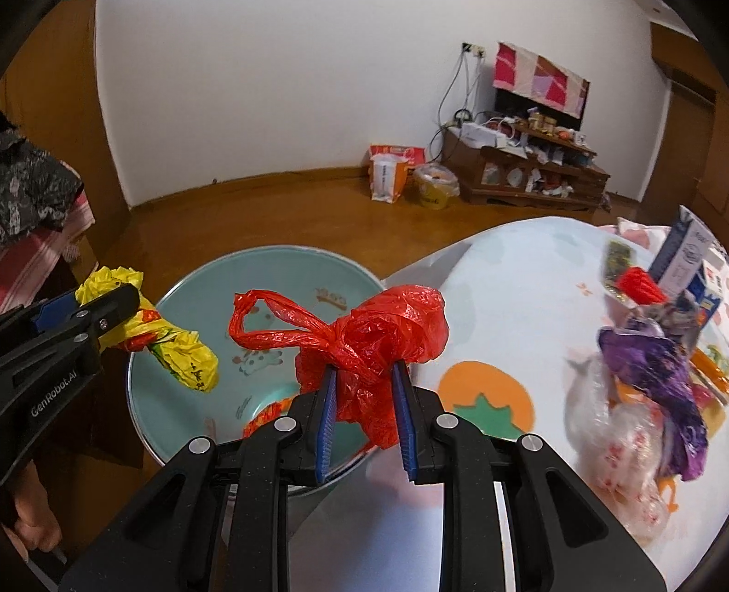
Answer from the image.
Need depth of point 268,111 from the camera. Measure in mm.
1441 mm
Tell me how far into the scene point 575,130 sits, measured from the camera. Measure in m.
1.535 m
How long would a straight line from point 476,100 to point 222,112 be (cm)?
170.4 cm
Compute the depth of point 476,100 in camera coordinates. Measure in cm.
153.7 cm
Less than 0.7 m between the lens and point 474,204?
no
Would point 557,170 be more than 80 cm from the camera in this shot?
yes
